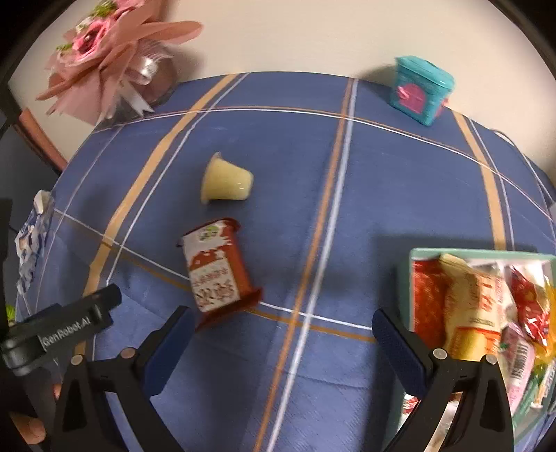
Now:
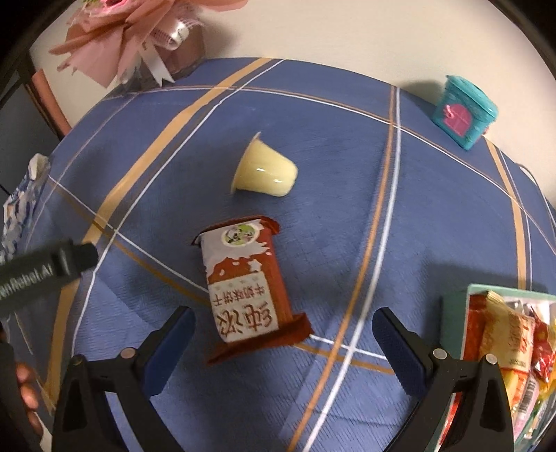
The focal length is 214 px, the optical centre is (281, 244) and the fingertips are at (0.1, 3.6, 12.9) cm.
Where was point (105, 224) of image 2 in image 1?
[112, 242]
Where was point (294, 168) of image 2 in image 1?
[250, 176]
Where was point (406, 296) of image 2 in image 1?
[357, 268]
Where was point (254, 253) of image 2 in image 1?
[219, 245]
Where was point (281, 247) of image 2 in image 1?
[245, 239]
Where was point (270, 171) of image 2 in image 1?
[230, 181]
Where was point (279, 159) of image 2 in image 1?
[236, 171]
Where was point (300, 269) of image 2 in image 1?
[260, 254]
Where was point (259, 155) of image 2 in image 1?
[220, 171]
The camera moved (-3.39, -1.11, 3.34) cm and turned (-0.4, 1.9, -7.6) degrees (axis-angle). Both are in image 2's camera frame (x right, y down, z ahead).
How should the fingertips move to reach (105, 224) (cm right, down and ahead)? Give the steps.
Same point in image 1: (112, 242)
Lens distortion: too large to triangulate
Depth ≈ 14.6 cm
Right of the camera ≈ -16.1 cm
Down from the camera ≈ -1.9 cm
Offset = (right, down, depth) − fingertips = (-16.1, -1.9, 14.6) − (0.1, 3.6, 12.9) = (-16.2, -5.5, 1.7) cm
Is that point where the fingertips would close? no
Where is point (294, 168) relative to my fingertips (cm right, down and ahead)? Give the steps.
Same point in image 1: (250, 176)
Lens distortion: small
Without the rotation = (250, 176) rotated by (0.4, -1.9, 7.6) degrees = (252, 170)
Shift in x = 252 − 294 = -42 px
Pixels from centre = 252 − 281 = -29 px
Depth = (focal length × move right − pixels from centre × move ahead) / shift = (214 × (-3.39) − (-29) × 3.34) / (-42) = (-725.46 − (-96.86)) / (-42) = -628.6 / (-42) = 15.0 cm
Right of the camera ≈ 1.0 cm
Down from the camera ≈ -5.6 cm
Offset = (right, down, depth) − fingertips = (1.0, -5.6, 15.0) − (0.1, 3.6, 12.9) = (0.9, -9.2, 2.1) cm
Is that point where the fingertips would close? no
